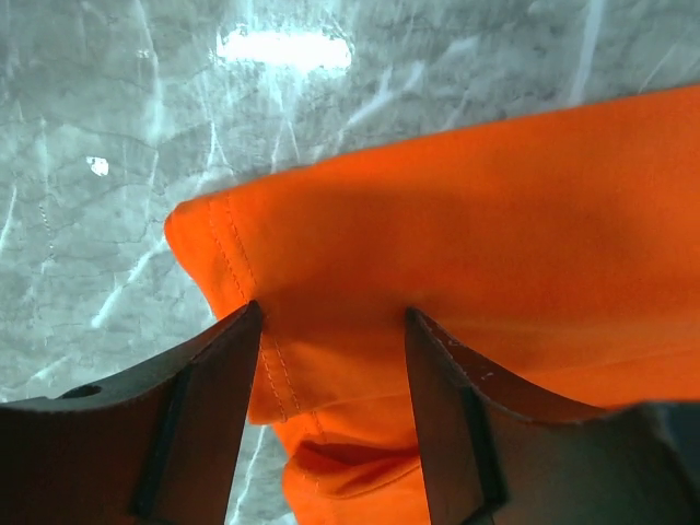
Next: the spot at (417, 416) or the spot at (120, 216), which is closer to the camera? the spot at (417, 416)
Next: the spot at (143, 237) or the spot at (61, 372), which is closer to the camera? the spot at (143, 237)
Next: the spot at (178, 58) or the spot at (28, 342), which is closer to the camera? the spot at (178, 58)
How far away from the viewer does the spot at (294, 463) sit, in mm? approximately 179 millimetres
